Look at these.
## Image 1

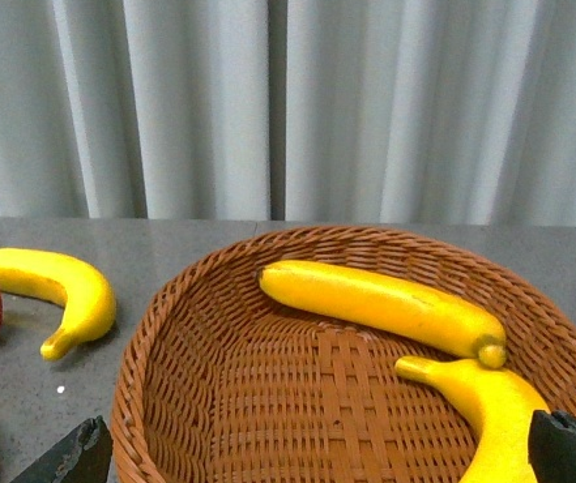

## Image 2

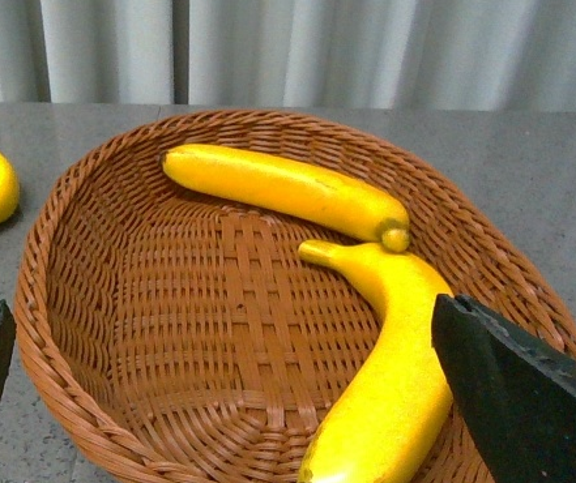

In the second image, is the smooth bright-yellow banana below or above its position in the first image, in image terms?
Above.
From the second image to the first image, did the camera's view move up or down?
Up.
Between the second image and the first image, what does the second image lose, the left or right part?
Left.
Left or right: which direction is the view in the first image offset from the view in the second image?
Left.
